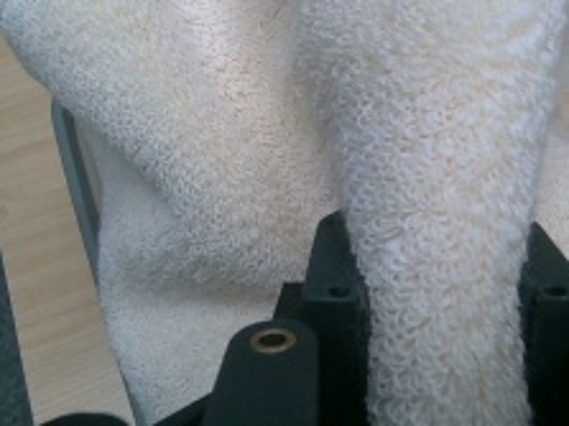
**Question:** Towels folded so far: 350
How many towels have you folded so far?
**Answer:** 350 towels

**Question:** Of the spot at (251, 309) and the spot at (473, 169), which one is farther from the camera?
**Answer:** The spot at (251, 309)

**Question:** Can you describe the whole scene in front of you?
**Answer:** My black gripper is holding a fold of a white, looped-fabric towel between its jaws. The rest of the towel spreads out behind and to the left, covering most of the view. A grey edge shows beside it, on a light wood-look surface.

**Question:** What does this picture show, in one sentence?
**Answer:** It shows a white terry towel bunched up between the black jaws of a gripper, above a light wood-look surface.

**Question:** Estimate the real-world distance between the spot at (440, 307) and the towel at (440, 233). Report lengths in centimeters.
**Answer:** Roughly 1.1 cm

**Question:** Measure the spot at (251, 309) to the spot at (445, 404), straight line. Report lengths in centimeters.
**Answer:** Roughly 6.2 cm

